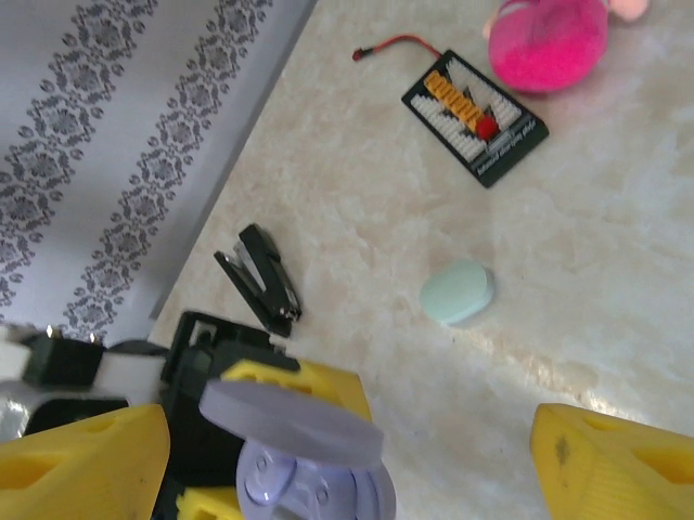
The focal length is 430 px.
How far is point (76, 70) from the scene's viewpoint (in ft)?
1.665

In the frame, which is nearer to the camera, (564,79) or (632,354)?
(632,354)

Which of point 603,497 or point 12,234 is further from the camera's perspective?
point 12,234

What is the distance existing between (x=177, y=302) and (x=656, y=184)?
579 millimetres

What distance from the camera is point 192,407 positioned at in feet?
0.588

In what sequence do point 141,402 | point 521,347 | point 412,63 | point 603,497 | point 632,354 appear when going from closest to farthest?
1. point 603,497
2. point 141,402
3. point 632,354
4. point 521,347
5. point 412,63

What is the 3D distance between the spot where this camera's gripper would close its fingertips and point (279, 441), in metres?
0.025

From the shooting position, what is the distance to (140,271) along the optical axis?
0.651m

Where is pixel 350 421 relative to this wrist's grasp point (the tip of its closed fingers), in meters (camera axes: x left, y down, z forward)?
(0.000, 0.008, 0.024)

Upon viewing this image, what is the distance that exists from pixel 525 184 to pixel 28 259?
59.5cm

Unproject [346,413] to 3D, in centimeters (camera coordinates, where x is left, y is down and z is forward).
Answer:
(0.0, 4.3, 12.2)

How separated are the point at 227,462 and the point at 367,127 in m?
0.393

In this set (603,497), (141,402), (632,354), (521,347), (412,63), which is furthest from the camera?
(412,63)

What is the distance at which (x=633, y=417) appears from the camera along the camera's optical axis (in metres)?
0.265

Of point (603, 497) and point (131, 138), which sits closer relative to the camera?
point (603, 497)

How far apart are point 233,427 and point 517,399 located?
0.255 m

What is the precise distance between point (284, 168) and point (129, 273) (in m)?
0.297

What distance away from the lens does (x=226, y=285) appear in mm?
560

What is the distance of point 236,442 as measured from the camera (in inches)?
7.23

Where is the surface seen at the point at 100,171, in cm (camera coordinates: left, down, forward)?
(33.0, -12.4, 56.5)

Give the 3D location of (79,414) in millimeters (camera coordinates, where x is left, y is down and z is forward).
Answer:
(88, 49, 138)

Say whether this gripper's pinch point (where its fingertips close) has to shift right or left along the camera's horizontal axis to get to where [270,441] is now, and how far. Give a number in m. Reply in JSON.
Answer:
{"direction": "left", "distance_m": 0.020}

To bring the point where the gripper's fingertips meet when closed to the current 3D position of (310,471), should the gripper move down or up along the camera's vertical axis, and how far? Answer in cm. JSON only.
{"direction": "down", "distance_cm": 3.0}

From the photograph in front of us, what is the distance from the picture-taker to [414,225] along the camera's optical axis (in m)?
0.406

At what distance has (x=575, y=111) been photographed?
0.341 metres

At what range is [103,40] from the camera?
1.686ft

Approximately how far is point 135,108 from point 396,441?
525mm
